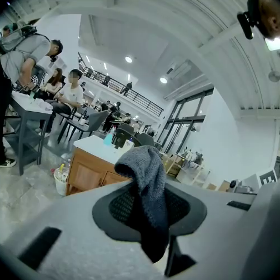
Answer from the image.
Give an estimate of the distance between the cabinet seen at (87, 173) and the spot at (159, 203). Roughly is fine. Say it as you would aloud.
sixty-eight centimetres
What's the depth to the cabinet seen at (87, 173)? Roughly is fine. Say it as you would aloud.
fifty-nine centimetres
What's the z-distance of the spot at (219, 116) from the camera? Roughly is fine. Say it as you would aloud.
two hundred one centimetres
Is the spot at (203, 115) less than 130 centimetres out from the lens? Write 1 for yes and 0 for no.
0
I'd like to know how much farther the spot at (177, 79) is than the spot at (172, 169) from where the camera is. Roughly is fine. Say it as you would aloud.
one hundred eighty-four centimetres
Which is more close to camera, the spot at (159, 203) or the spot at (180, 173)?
the spot at (159, 203)
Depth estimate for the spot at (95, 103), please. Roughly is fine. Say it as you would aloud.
five hundred forty-two centimetres
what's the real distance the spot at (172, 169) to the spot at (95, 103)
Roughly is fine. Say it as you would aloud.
six hundred twenty-eight centimetres
